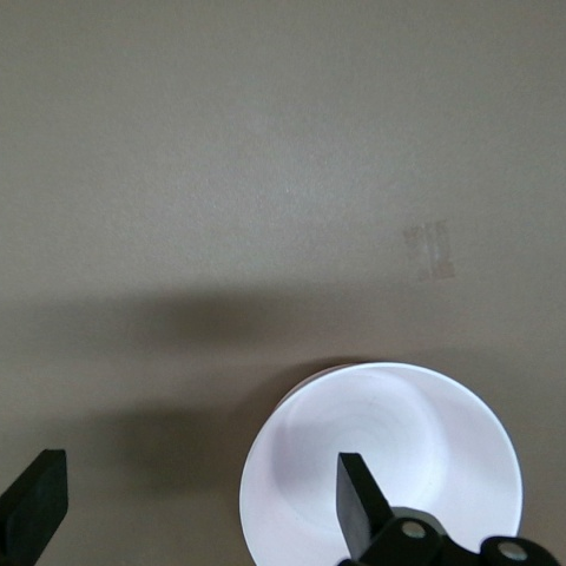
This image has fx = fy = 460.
Is the white bowl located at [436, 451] positioned less than 61 millimeters from the arm's fingertips? (Y/N) Answer: N.
